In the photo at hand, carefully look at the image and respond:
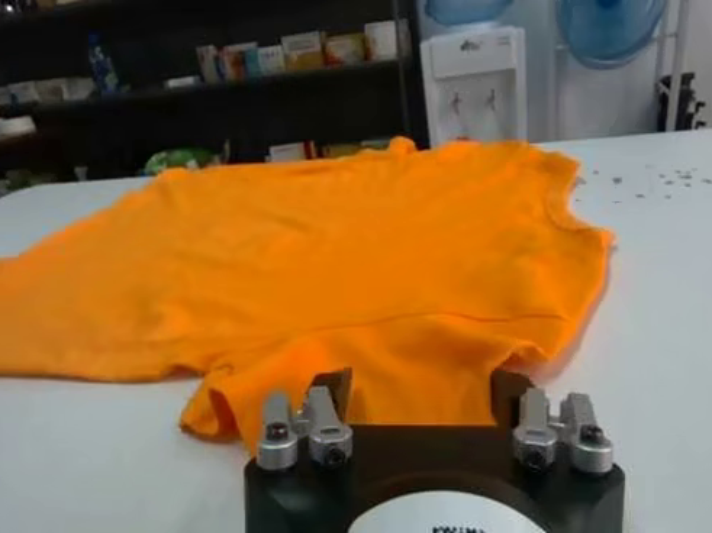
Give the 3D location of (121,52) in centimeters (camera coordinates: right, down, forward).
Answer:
(-94.9, -86.9, 200.7)

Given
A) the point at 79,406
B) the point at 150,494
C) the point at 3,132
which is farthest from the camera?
the point at 3,132

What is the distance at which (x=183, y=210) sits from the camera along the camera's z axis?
51.5 centimetres

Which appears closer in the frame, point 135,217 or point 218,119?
point 135,217

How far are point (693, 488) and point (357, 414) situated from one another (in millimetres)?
128

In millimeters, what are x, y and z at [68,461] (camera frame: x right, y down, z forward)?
(-128, 88, 223)

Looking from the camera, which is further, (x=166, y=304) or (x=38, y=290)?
(x=38, y=290)

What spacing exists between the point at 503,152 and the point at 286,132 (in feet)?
5.249

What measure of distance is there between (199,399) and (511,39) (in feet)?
4.484

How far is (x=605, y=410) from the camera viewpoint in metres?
0.185

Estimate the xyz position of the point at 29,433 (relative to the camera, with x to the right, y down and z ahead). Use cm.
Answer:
(-15.9, 8.2, 24.5)

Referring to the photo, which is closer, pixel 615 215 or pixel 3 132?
pixel 615 215

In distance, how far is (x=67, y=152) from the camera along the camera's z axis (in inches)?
75.77

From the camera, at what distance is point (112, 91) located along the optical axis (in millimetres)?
1926

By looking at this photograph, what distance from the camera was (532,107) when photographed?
1.632 meters

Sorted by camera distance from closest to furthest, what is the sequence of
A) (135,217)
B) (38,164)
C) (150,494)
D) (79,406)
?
(150,494) → (79,406) → (135,217) → (38,164)

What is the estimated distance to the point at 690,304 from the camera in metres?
0.230

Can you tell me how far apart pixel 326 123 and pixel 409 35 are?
1.580 ft

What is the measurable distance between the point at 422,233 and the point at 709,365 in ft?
0.700

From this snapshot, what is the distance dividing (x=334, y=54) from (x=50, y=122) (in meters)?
1.200

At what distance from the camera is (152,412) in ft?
0.793

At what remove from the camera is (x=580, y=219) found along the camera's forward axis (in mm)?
333

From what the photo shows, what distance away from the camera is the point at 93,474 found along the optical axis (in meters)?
0.213
